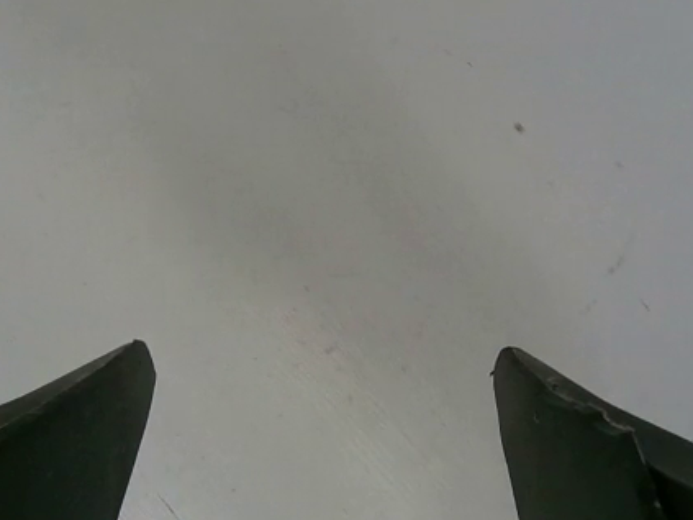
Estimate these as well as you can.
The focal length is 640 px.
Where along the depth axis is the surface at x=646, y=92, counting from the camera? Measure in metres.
0.456 metres, roughly.
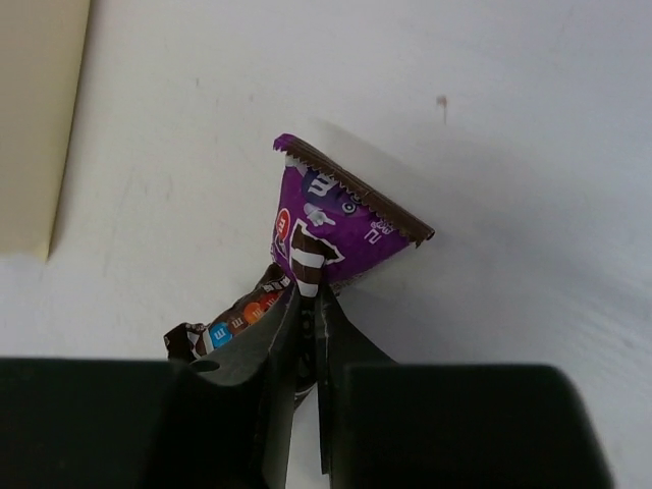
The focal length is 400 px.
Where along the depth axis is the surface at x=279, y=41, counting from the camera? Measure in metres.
0.180 metres, roughly.
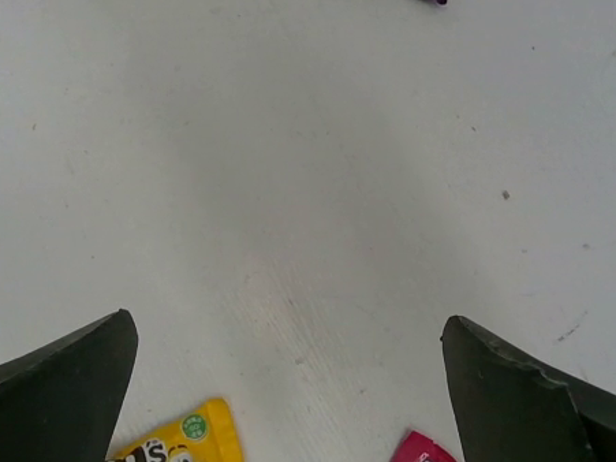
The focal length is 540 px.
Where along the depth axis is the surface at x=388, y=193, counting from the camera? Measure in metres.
0.390 metres, roughly.
